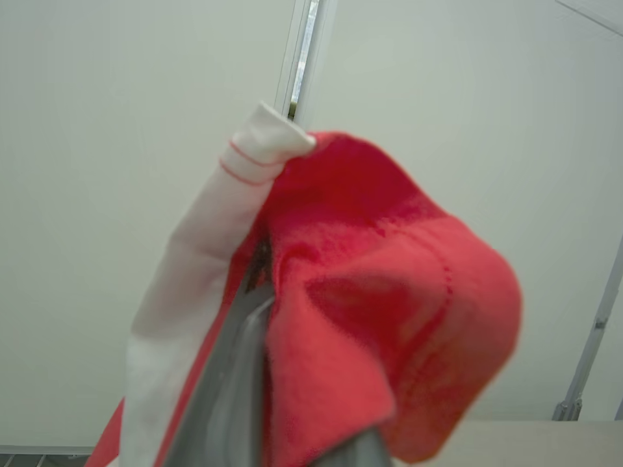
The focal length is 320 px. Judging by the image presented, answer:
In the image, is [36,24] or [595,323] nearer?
[36,24]

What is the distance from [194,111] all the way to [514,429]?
2.586 feet

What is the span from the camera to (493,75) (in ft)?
2.411

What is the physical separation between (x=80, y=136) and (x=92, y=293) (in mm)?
283

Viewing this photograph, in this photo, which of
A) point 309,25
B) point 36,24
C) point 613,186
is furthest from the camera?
point 613,186

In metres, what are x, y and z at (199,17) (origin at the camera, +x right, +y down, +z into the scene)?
(-0.194, -0.376, 0.526)

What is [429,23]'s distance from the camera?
66.0 centimetres

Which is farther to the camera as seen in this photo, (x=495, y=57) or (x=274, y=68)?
(x=495, y=57)

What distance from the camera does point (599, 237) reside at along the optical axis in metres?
0.973

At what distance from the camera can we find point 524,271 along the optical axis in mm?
896

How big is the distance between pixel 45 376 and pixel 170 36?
0.671m

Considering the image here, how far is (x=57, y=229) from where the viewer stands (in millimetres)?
513

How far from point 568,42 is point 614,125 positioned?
11.28 inches

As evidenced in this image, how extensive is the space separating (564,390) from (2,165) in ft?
5.275

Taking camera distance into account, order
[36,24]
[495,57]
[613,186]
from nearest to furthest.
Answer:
[36,24], [495,57], [613,186]

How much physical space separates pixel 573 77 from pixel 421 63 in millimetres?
449

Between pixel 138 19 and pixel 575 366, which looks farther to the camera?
pixel 575 366

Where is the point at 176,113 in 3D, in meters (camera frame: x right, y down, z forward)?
(-0.242, -0.215, 0.544)

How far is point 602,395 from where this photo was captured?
38.29 inches

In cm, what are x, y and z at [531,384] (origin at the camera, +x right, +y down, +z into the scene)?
(67.8, 46.6, 101.7)

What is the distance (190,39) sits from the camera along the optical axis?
0.528 m

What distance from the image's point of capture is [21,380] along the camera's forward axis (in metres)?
0.535

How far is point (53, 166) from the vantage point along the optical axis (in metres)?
0.493
